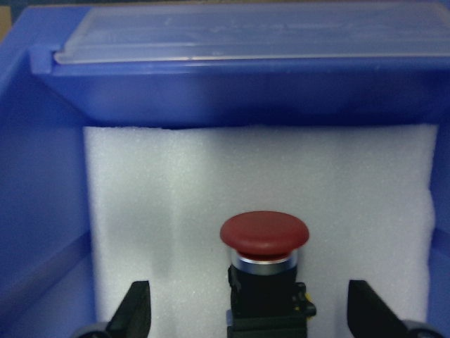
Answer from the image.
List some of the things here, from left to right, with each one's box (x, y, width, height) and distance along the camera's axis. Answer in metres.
blue plastic bin: [0, 4, 450, 334], 0.121 m
white foam sheet: [85, 125, 352, 213], 0.162 m
red emergency stop button: [220, 211, 89, 50], 0.133 m

